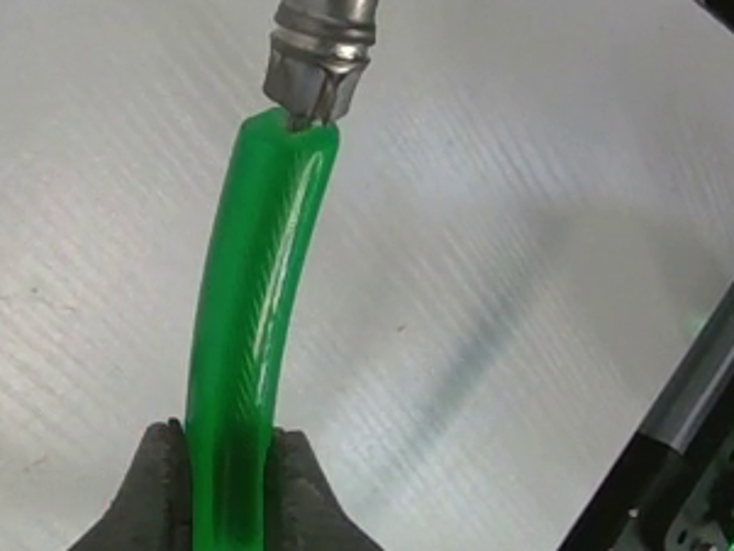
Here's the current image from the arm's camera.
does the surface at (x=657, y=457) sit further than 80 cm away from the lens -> No.
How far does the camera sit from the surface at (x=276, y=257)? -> Approximately 12.0 cm.
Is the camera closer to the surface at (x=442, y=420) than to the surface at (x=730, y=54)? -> Yes.
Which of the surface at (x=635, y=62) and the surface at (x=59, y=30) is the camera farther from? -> Probably the surface at (x=635, y=62).
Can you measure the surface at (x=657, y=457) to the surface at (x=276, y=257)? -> approx 32.4 cm
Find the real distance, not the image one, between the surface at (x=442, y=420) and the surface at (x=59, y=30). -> I get 17.0 cm.
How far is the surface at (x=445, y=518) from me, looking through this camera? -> 33.0 cm or so.
